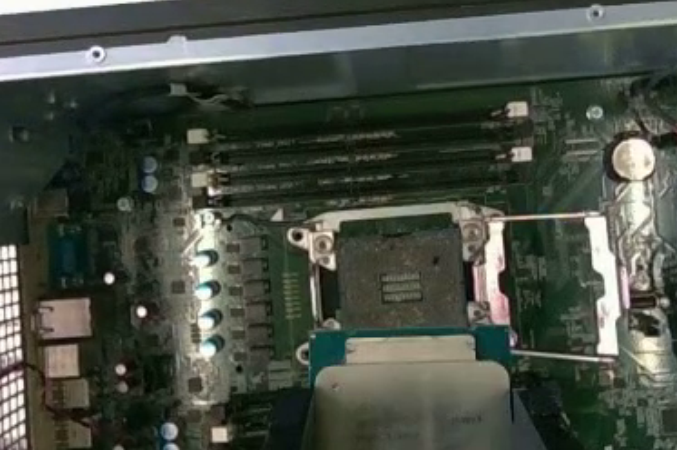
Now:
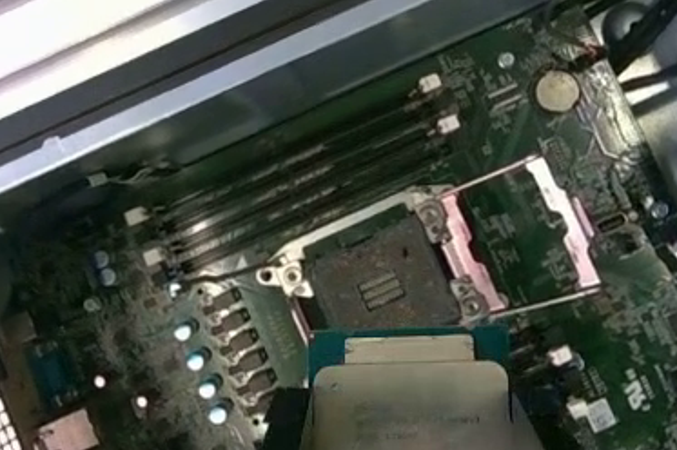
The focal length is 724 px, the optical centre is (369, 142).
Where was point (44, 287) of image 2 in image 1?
[86, 172]
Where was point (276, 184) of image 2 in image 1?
[337, 153]
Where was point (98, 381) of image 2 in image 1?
[108, 278]
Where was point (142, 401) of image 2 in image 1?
[141, 311]
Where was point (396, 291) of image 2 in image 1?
[415, 293]
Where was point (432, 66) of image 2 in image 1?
[524, 94]
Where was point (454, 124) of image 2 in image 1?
[527, 156]
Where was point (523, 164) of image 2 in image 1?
[582, 216]
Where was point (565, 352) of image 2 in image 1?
hidden
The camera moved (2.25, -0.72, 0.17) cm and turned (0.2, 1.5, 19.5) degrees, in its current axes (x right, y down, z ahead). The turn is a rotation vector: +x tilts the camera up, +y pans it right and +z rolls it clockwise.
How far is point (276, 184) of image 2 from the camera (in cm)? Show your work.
In image 1: (337, 153)
Lens distortion: small
With the camera's turn undone = (337, 153) rotated by (-0.2, -1.5, -19.5) degrees = (324, 169)
Parallax in x = 324 - 276 = 48 px
Pixels from centre = 324 - 369 = -45 px
Depth = (focal length * move right - pixels from centre * move ahead) / parallax = (724 * 2.25 - (-45) * 0.17) / 48 = (1629 - (-7.65)) / 48 = 1636.65 / 48 = 34.1 cm
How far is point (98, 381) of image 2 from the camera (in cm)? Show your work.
In image 1: (108, 278)
Lens distortion: small
With the camera's turn undone = (108, 278) rotated by (-0.2, -1.5, -19.5) degrees = (148, 365)
Parallax in x = 148 - 98 = 50 px
Pixels from centre = 148 - 369 = -221 px
Depth = (focal length * move right - pixels from centre * move ahead) / parallax = (724 * 2.25 - (-221) * 0.17) / 50 = (1629 - (-37.57)) / 50 = 1666.57 / 50 = 33.3 cm
